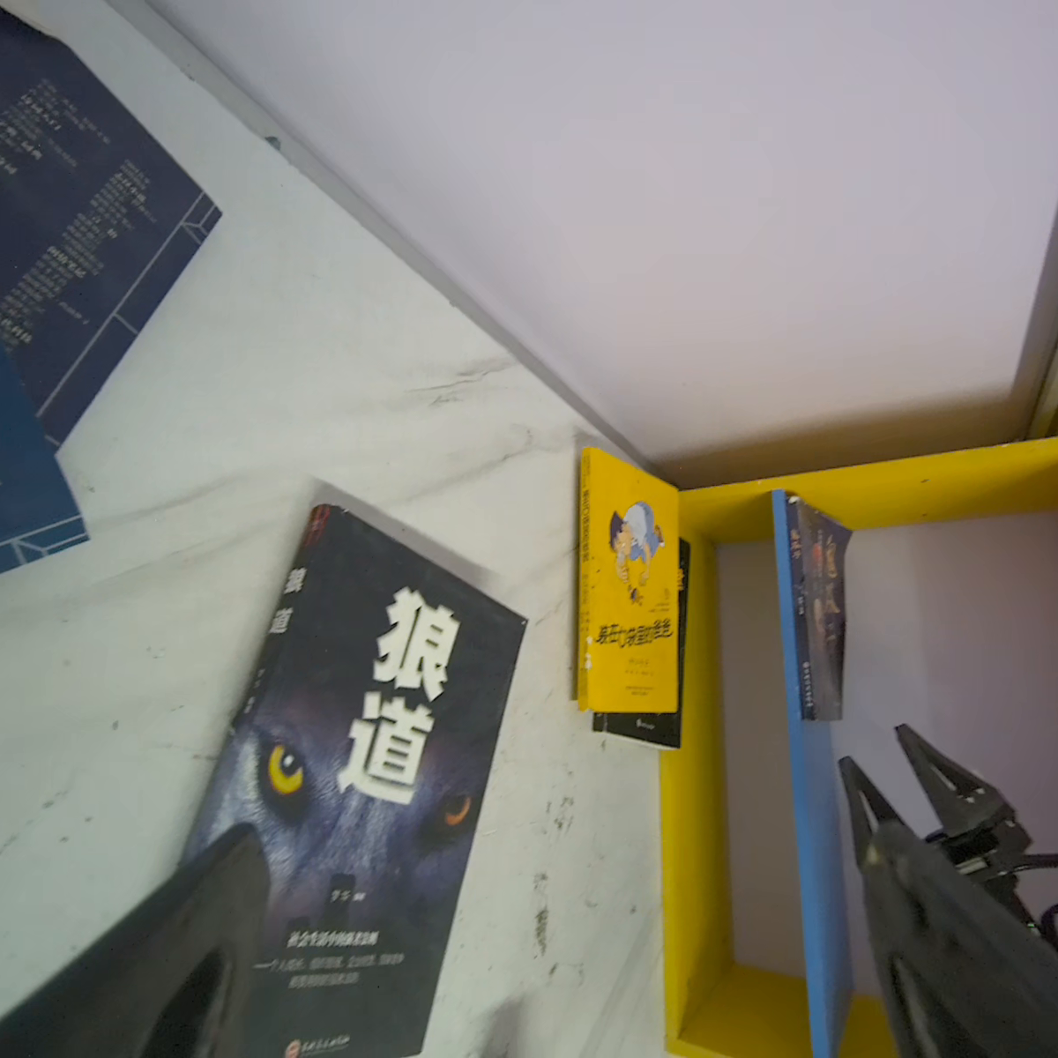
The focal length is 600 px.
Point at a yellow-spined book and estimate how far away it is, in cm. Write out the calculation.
Pixel: (627, 509)
Opposite edges: (629, 711), (632, 466)
Size in the image = √((632 − 629)² + (711 − 466)²) = 245 px
Actual size ≈ 20.8 cm
Distance = focal length × actual size / size in the image = 600 × 20.8 / 245 = 50.9 cm
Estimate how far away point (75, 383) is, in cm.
20.5
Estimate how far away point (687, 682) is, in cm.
69.3
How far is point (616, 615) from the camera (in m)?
0.515
